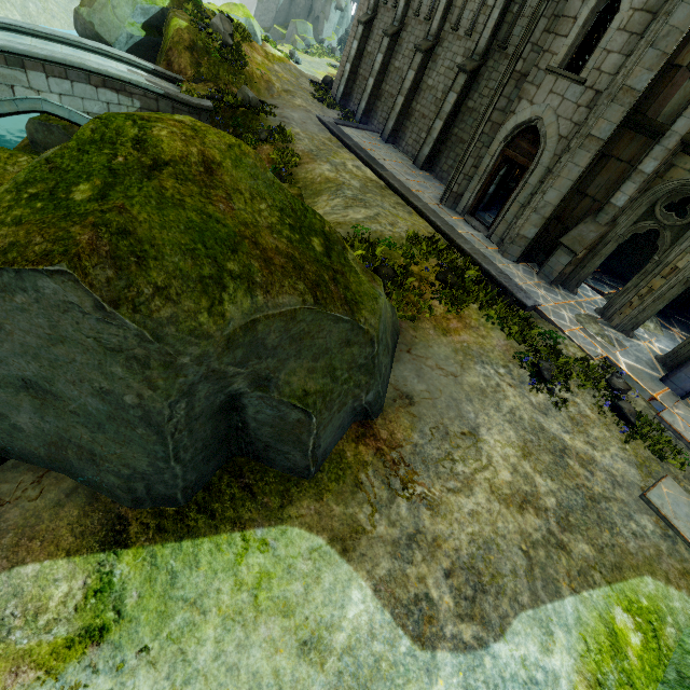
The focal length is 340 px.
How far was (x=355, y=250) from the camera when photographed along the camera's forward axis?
30.8 ft

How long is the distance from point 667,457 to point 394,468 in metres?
6.64

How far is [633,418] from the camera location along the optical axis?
8.12m

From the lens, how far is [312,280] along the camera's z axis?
4.77 metres

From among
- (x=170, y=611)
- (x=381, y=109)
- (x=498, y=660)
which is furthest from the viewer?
(x=381, y=109)

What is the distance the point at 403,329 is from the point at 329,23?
65039 millimetres

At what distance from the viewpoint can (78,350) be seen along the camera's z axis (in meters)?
3.34

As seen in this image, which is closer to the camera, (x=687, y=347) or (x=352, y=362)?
(x=352, y=362)

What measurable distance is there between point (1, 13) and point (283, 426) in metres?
64.0

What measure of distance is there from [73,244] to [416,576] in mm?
5535

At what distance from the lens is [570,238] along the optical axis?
11258 mm

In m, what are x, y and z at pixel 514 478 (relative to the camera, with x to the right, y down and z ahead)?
(3.14, 2.46, 6.37)

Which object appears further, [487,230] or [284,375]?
[487,230]

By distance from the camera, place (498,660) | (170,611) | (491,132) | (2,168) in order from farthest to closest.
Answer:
1. (491,132)
2. (2,168)
3. (498,660)
4. (170,611)

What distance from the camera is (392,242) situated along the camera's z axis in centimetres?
1031

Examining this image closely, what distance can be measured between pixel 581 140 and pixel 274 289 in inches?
447

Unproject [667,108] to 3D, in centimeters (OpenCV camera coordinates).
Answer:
(888, -651, 949)

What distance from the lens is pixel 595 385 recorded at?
28.7 ft

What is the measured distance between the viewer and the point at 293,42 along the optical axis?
1791 inches

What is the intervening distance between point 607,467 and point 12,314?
9.91 meters

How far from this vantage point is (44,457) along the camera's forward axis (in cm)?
426

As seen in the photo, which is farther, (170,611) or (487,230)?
(487,230)

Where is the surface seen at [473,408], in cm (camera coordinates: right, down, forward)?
(274, 134, 733)
